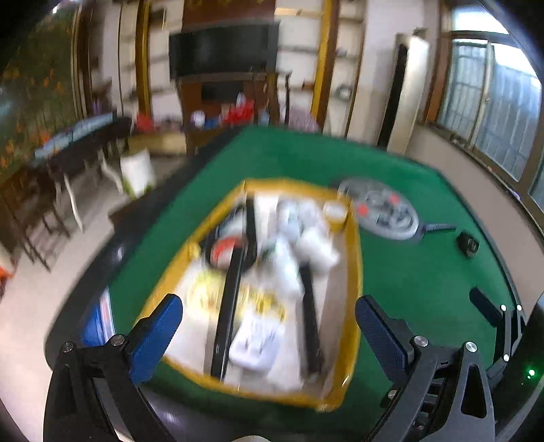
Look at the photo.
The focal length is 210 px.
Does the TV cabinet at (192, 107) fall at a range of less than 3.9 m from the camera? True or false?
Answer: true
Is distance camera to the white charger at (255, 343) smaller than 0.33 m? True or false?
Answer: true
Distance of the yellow-rimmed box at (355, 272) from the lens? Answer in m.
Answer: 0.21 m
Along the viewing direction, how far away is the spot at (416, 305)? Answer in m.
Answer: 0.22 m
What's the camera depth reading for the green table at (408, 282)? Answer in m.
Answer: 0.25 m
The spot at (401, 107): more than 0.74 m from the lens or not? True or false?
Answer: true
